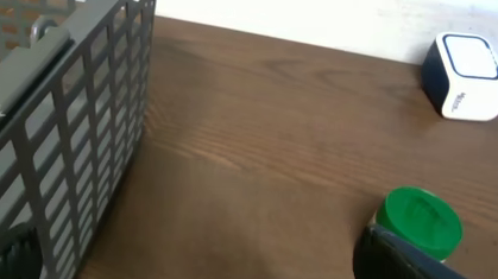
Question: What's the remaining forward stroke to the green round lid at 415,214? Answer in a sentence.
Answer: The green round lid at 415,214 lies ahead of the gripper tips, along the gripper axis, by 198 mm.

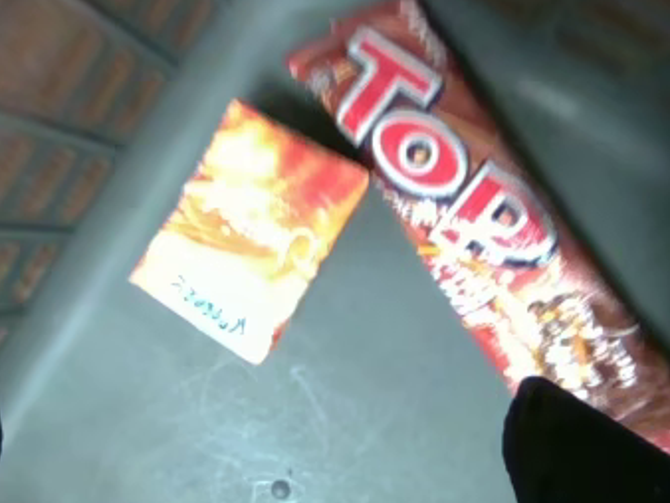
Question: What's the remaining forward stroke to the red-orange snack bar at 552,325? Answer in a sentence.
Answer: The red-orange snack bar at 552,325 lies ahead of the gripper tips, along the gripper axis, by 93 mm.

